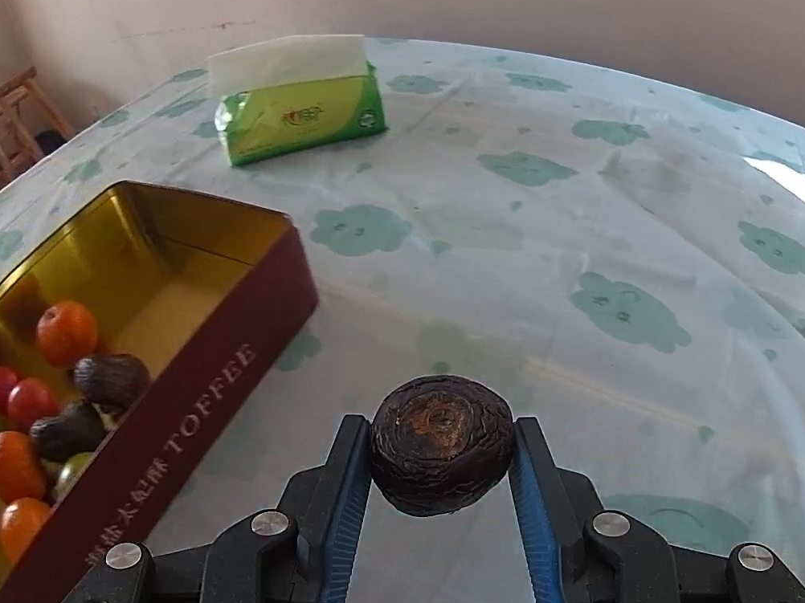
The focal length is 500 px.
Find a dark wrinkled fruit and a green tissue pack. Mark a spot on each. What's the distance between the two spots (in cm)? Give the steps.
Dark wrinkled fruit: pixel (442, 447), depth ≈ 10.6 cm
Green tissue pack: pixel (295, 92), depth ≈ 35.0 cm
Difference across the image ≈ 22.5 cm
Depth difference = 35.0 - 10.6 = 24.4 cm
Total distance = √(difference across the image² + depth difference²) = √(22.5² + 24.4²) = 33.2 cm
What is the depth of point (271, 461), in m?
0.194
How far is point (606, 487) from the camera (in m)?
0.177
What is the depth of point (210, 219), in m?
0.264
